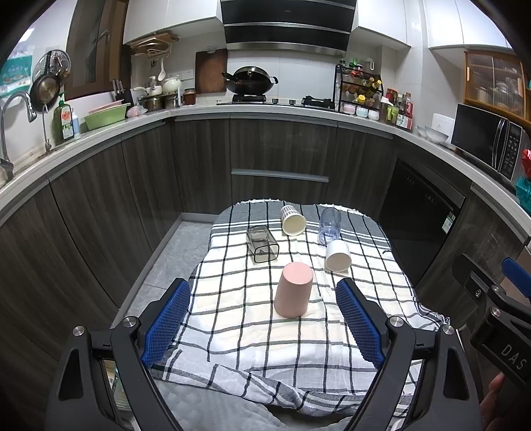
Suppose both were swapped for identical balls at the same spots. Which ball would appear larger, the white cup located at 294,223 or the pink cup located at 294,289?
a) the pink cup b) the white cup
a) the pink cup
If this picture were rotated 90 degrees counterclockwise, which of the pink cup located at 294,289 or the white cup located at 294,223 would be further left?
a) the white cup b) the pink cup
a) the white cup
